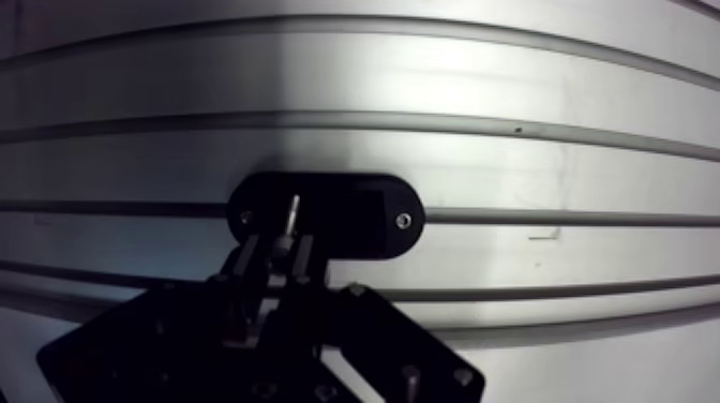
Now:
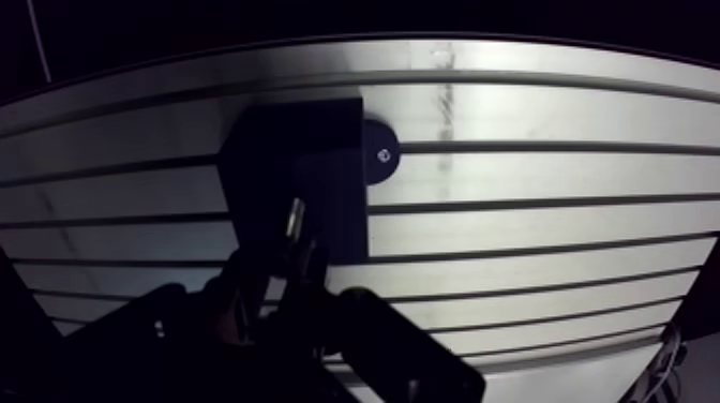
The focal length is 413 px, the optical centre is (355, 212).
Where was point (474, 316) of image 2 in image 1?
[619, 191]
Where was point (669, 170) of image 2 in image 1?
out of view
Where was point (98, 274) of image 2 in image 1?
[34, 81]
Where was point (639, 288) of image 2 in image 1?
out of view
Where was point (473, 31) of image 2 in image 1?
out of view
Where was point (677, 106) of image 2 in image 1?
out of view
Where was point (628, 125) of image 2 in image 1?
out of view
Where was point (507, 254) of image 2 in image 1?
[652, 71]
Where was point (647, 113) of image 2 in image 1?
out of view
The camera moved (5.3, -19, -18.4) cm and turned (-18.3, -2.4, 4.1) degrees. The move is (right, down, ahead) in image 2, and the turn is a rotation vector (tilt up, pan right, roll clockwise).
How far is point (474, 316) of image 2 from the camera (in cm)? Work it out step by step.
Same point in image 1: (619, 191)
Lens distortion: too large to triangulate
Depth ≈ 37.5 cm
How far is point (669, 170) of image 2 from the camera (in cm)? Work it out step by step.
Same point in image 1: out of view, so can't triangulate
Depth ≈ 27.2 cm
